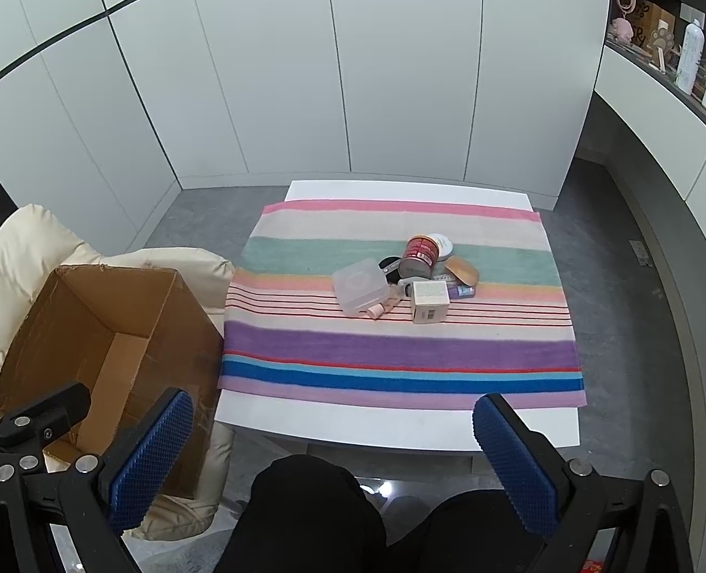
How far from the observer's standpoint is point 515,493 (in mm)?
78

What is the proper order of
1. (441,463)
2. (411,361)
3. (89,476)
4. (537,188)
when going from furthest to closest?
(537,188) > (441,463) > (411,361) > (89,476)

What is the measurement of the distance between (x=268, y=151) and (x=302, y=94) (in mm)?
320

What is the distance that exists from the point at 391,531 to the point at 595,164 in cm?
208.8

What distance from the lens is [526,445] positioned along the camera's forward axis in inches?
3.10

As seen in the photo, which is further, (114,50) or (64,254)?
(114,50)

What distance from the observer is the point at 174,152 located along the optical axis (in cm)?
136.2

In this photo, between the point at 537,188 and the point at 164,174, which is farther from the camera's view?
the point at 164,174

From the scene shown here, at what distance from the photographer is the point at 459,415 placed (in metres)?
0.43

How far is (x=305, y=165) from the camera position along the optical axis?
4.465 ft

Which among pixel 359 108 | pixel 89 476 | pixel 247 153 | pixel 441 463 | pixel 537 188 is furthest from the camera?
pixel 247 153

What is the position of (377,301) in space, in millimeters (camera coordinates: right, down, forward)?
(37, 23, 511)

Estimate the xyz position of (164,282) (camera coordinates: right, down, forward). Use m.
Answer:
(-0.254, -0.008, 0.405)

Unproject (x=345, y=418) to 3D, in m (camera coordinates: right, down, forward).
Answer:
(-0.009, 0.181, 0.438)

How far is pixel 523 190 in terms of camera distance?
1260 millimetres

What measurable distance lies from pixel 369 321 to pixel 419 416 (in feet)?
0.55

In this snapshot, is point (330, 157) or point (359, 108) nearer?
point (359, 108)

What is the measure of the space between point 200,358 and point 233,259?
844mm

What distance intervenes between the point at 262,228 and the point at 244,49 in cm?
80.9

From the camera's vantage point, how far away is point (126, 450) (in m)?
0.07

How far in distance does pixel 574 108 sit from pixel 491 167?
0.43 metres

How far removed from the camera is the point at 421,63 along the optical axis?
0.93 m

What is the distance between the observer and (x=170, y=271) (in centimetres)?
39.1
